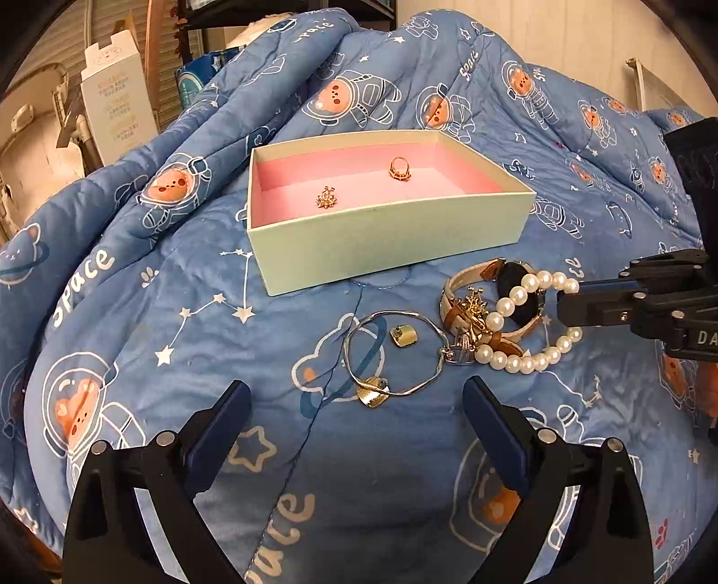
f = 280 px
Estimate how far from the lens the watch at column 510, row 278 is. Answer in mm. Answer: approximately 152 millimetres
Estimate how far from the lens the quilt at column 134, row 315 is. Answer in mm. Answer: approximately 137 millimetres
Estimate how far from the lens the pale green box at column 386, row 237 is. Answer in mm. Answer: approximately 156 millimetres
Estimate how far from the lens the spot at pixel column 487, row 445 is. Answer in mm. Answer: approximately 83 millimetres
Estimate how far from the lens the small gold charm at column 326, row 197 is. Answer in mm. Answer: approximately 224 millimetres
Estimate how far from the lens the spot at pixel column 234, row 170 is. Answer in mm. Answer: approximately 243 millimetres
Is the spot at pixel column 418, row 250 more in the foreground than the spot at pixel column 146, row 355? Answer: no
